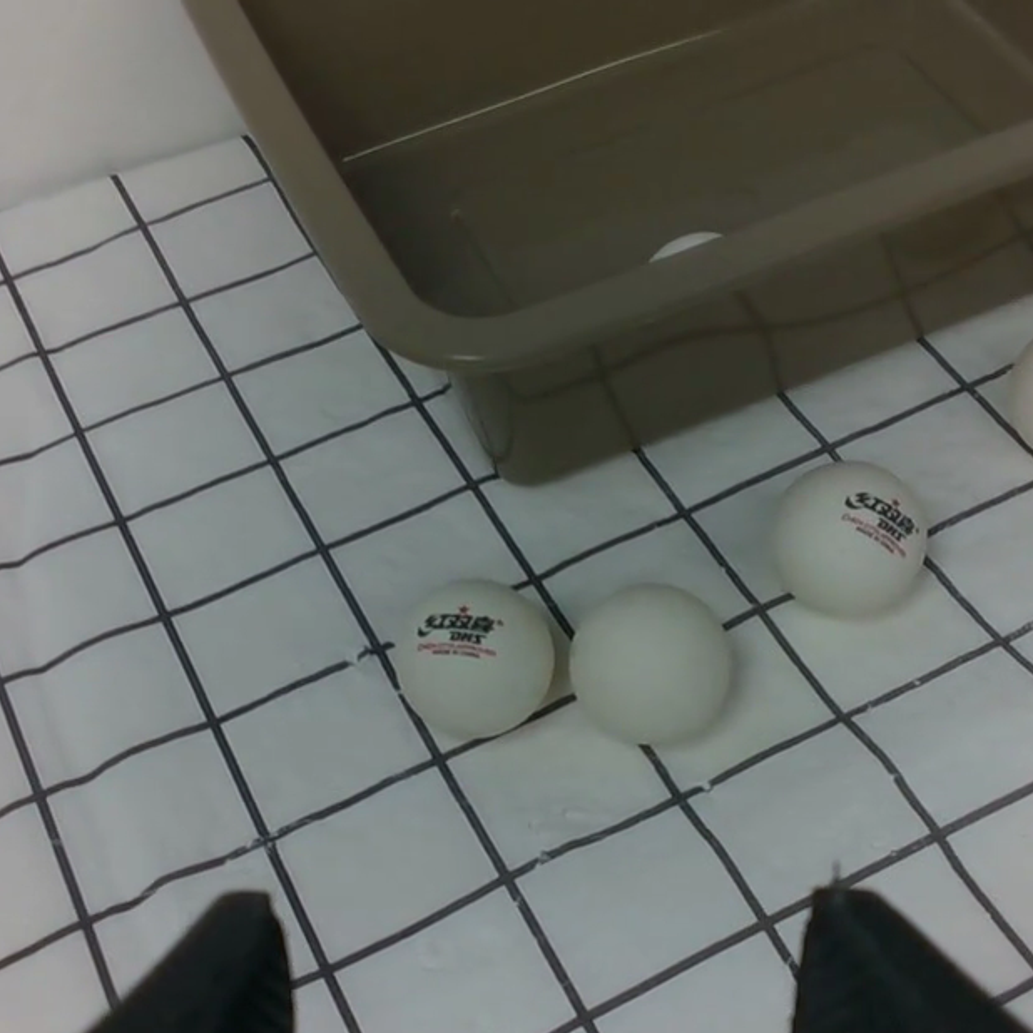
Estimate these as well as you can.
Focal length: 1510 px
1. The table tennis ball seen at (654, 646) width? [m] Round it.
Close to 0.04 m.
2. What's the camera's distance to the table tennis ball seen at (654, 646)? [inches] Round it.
The depth is 14 in.
